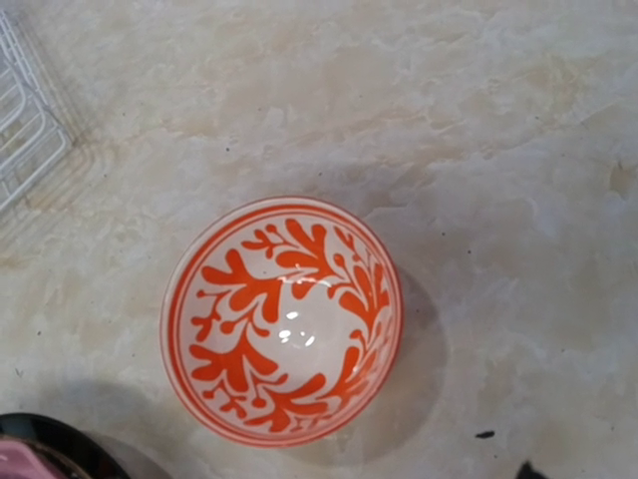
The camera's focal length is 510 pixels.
What's the camera depth reading for the red-white bowl seen at <283, 319>?
Options: 5.1 inches | 7.3 inches | 10.5 inches | 15.2 inches
Answer: 10.5 inches
What's the camera depth reading for the spot at <452, 130>?
Options: 11.7 inches | 22.3 inches
Answer: 11.7 inches
What's the camera depth reading for the spot at <59, 260>?
Options: 13.6 inches | 6.7 inches | 27.6 inches
Answer: 13.6 inches
What's the camera depth reading for the spot at <154, 114>?
Options: 14.5 inches | 26.5 inches | 8.0 inches
Answer: 14.5 inches
What's the camera depth reading for the spot at <230, 266>?
Options: 10.3 inches | 45.5 inches | 4.9 inches | 21.6 inches
Answer: 10.3 inches
